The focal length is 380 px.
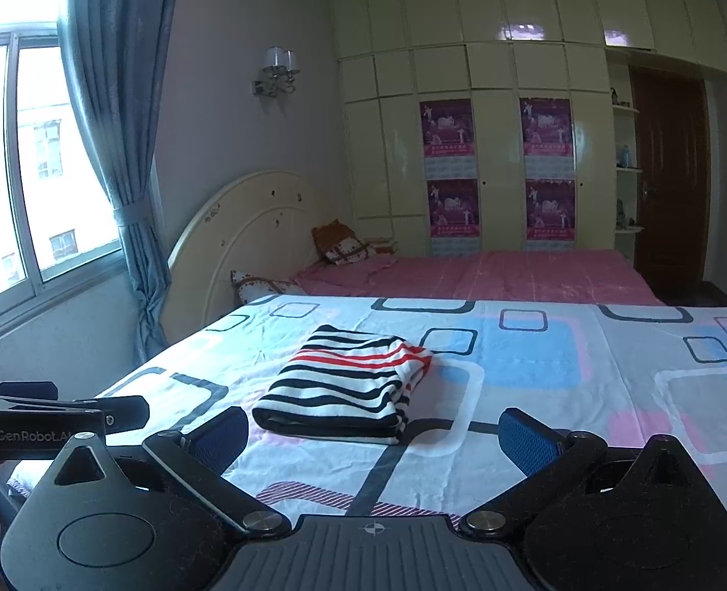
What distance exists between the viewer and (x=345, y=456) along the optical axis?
1.225ft

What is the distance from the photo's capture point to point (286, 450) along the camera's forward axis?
393 millimetres

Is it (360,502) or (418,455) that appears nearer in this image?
(360,502)

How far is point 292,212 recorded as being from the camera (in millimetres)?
2068

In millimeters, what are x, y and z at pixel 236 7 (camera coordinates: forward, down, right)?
(1506, -1534, -680)

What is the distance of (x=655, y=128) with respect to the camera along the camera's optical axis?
235.5 centimetres

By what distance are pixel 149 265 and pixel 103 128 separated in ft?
1.643

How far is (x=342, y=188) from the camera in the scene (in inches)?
108.72

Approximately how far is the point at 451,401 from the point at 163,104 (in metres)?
1.491

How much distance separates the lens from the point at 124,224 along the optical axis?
107.2 cm

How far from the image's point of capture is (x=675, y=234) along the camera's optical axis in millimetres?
2586

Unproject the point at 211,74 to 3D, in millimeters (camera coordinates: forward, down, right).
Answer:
(1454, -1038, -710)

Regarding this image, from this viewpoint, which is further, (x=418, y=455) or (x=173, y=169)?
(x=173, y=169)

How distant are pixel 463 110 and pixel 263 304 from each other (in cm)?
225.6

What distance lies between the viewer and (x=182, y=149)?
53.79 inches

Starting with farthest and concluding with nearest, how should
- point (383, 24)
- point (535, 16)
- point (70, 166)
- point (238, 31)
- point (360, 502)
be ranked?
point (383, 24) > point (535, 16) > point (238, 31) > point (70, 166) > point (360, 502)

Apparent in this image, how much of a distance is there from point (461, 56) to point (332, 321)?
2.481 metres

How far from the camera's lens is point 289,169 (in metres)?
2.113

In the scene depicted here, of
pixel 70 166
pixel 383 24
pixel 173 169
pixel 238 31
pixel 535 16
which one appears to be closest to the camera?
pixel 70 166

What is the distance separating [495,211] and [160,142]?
229.5cm

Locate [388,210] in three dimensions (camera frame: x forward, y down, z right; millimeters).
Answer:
(2967, -673, 198)

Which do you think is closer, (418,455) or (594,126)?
(418,455)

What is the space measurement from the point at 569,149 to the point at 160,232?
2.641 metres
